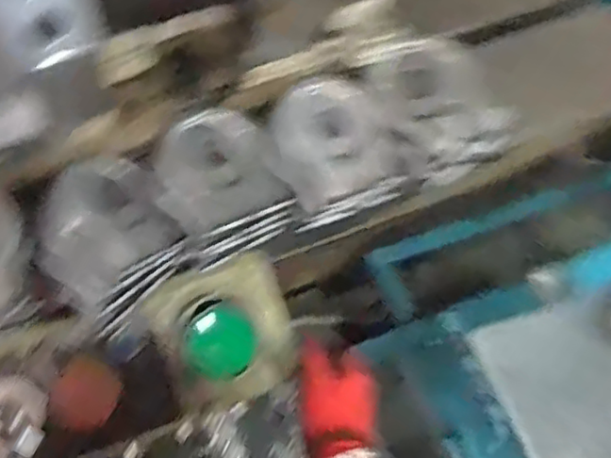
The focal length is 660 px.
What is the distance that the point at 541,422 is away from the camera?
106.8 cm

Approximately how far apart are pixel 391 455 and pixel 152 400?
0.963m

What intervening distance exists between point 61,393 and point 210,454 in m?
0.712

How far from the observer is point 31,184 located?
54.3 cm

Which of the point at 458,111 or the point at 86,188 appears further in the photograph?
the point at 458,111

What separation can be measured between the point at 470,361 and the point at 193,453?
1.959ft

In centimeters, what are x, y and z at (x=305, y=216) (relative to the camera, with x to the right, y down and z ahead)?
(-0.3, -1.2, 60.1)

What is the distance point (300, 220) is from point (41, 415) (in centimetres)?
29.6

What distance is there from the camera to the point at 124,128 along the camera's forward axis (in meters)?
0.609

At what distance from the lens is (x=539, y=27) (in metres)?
0.783

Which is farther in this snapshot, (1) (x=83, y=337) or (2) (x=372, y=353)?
(2) (x=372, y=353)

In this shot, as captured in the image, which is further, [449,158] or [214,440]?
[214,440]

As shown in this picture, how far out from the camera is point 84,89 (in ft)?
1.895

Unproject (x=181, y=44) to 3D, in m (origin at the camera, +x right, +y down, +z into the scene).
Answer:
(-0.120, -0.178, 0.615)

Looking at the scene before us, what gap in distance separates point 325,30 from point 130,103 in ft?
0.639

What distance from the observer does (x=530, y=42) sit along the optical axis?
792mm

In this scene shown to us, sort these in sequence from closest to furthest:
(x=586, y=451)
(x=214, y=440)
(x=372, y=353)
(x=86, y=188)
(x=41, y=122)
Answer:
(x=41, y=122) < (x=86, y=188) < (x=586, y=451) < (x=214, y=440) < (x=372, y=353)

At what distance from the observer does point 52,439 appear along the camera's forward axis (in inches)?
22.80

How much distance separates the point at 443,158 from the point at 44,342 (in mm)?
408

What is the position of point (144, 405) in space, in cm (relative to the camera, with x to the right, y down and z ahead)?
(-15.1, 16.4, 60.6)

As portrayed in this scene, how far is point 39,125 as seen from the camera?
0.506 m

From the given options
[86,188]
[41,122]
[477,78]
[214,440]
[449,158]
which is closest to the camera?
[41,122]

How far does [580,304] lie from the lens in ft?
3.526
